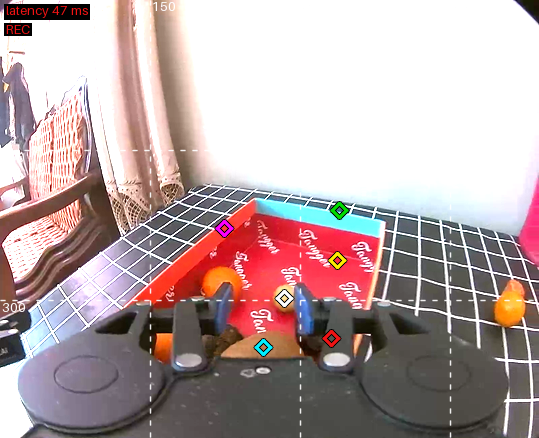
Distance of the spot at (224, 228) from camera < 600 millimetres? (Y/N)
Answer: Y
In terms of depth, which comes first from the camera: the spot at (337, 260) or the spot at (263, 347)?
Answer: the spot at (263, 347)
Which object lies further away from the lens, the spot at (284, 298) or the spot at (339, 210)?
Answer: the spot at (339, 210)
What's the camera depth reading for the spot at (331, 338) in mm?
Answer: 66 millimetres
